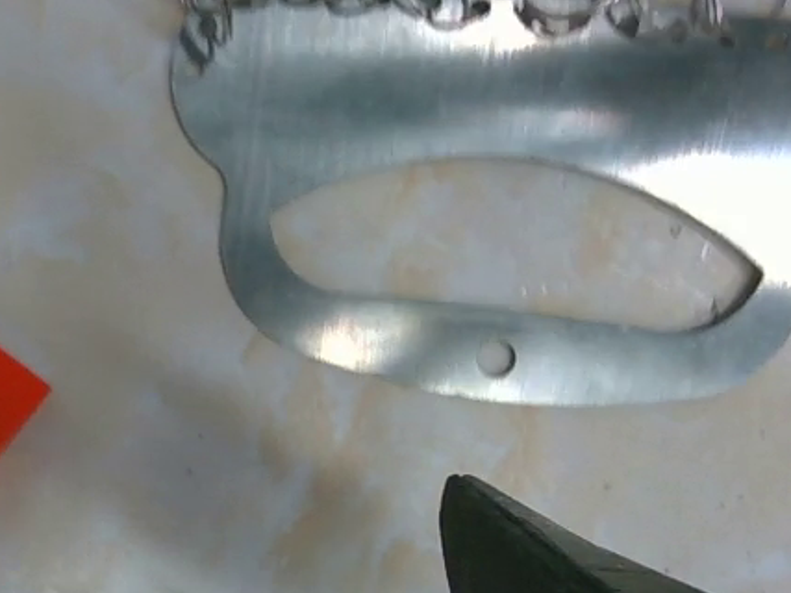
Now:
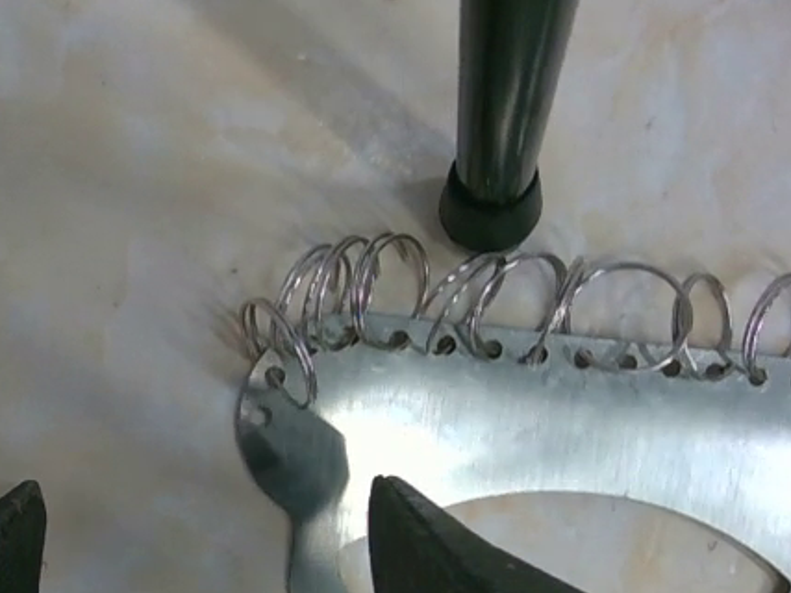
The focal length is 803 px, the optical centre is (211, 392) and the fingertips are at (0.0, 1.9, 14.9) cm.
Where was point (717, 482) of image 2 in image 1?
[683, 157]
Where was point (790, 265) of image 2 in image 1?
out of view
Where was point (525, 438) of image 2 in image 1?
[467, 102]
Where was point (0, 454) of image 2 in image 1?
out of view
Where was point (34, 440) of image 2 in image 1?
out of view
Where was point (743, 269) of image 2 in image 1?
out of view
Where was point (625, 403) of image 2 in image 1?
[577, 64]
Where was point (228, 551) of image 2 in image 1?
[162, 209]
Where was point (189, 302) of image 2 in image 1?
out of view
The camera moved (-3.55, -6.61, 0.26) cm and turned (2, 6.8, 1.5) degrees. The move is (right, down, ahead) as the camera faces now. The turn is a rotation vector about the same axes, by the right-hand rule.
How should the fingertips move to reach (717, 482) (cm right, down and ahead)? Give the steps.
Same point in image 1: (683, 157)
Lens distortion: small
Without the rotation = (683, 157) rotated by (-2, -6.8, -1.5) degrees = (554, 190)
Parallax in y = 190 - 482 = -292 px
Pixels from centre = 190 - 392 = -202 px
Depth = (focal length * move down - pixels from centre * move ahead) / parallax = (803 * (-6.61) - (-202) * 0.26) / (-292) = (-5307.83 - (-52.52)) / (-292) = -5255.31 / (-292) = 18.0 cm
Right of the camera ≈ 11.5 cm
Down from the camera ≈ 2.0 cm
Offset = (right, down, depth) - fingertips = (11.5, 2.0, 18.0) - (0.0, 1.9, 14.9) = (11.5, 0.1, 3.1) cm
Between the fingers? no
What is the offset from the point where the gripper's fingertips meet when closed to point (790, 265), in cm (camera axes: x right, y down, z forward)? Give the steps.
Same point in image 1: out of view, so can't triangulate
Estimated depth ≈ 17.4 cm
Right of the camera ≈ 12.7 cm
Down from the camera ≈ -2.8 cm
Offset = (right, down, depth) - fingertips = (12.7, -2.8, 17.4) - (0.0, 1.9, 14.9) = (12.7, -4.7, 2.5) cm
Between the fingers? no
